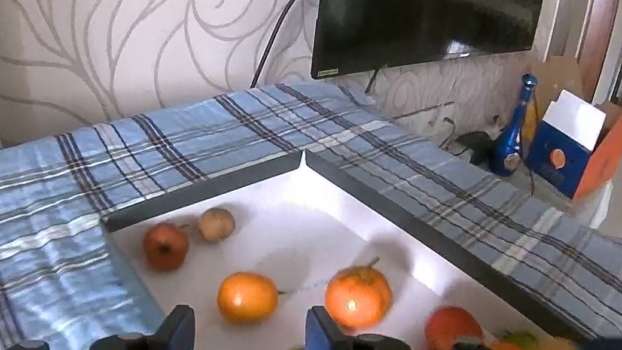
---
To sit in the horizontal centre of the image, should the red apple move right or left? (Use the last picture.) Right.
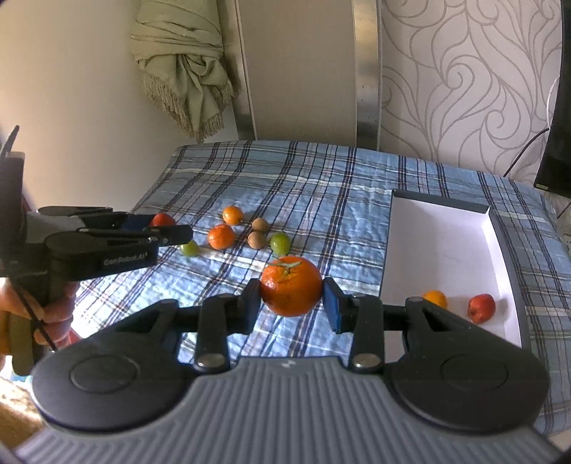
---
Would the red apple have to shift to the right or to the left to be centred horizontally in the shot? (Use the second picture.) Left.
